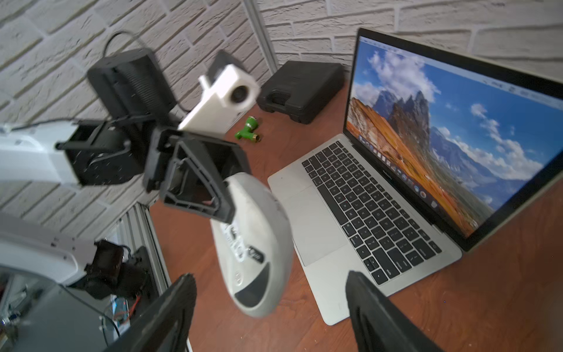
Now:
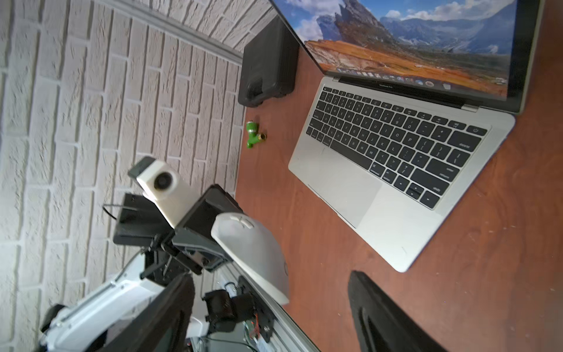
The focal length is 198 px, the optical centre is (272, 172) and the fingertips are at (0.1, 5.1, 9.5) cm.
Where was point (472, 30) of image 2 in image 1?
[485, 179]
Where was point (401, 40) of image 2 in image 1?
[433, 151]
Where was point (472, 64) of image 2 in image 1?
[465, 201]
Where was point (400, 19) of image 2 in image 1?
[445, 138]
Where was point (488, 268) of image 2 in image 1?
out of view
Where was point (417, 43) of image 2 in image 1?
[442, 161]
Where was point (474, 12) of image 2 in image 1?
[497, 169]
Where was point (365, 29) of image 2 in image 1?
[413, 125]
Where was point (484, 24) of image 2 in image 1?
[497, 181]
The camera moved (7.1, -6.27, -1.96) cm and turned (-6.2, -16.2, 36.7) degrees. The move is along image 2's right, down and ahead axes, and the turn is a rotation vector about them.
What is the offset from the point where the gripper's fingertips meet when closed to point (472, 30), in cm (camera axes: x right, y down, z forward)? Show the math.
In image 1: (485, 179)
Lens distortion: small
With the camera's turn undone = (485, 179) rotated by (6.2, 16.2, -36.7) degrees = (603, -67)
Shift in x = 603 - 472 = 131 px
Pixels from centre = 603 - 272 = 331 px
Depth = (focal length * move right - pixels from centre * move ahead) / shift = (198 * 7.1 - 331 * (-1.96)) / 131 = (1405.8 - (-648.76)) / 131 = 2054.56 / 131 = 15.7 cm
Right of the camera: about 16.0 cm
Down from the camera: about -10.6 cm
Offset = (right, down, depth) - fingertips = (16.0, -10.6, 15.7) - (0.1, 5.1, 9.5) = (15.9, -15.7, 6.2) cm
Between the fingers? no
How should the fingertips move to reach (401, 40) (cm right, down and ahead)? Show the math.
In image 1: (433, 151)
Lens distortion: small
With the camera's turn undone = (433, 151) rotated by (6.2, 16.2, -36.7) degrees = (489, -32)
Shift in x = 489 - 401 = 88 px
Pixels from centre = 489 - 272 = 217 px
Depth = (focal length * move right - pixels from centre * move ahead) / shift = (198 * 7.1 - 217 * (-1.96)) / 88 = (1405.8 - (-425.32)) / 88 = 1831.12 / 88 = 20.8 cm
Right of the camera: about 13.7 cm
Down from the camera: about -13.0 cm
Offset = (right, down, depth) - fingertips = (13.7, -13.0, 20.8) - (0.1, 5.1, 9.5) = (13.6, -18.1, 11.3) cm
Between the fingers? no
